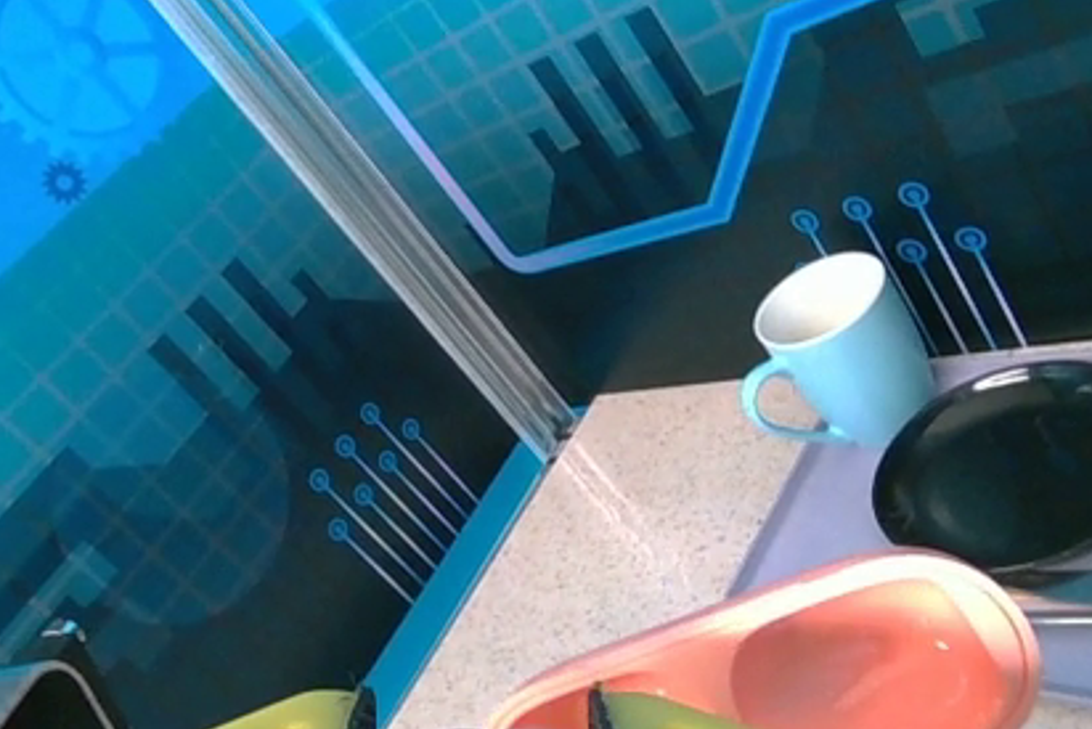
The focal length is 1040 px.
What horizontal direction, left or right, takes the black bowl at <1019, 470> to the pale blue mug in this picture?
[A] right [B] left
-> B
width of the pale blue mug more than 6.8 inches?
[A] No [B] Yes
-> A
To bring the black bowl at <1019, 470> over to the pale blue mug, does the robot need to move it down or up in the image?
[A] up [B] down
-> A
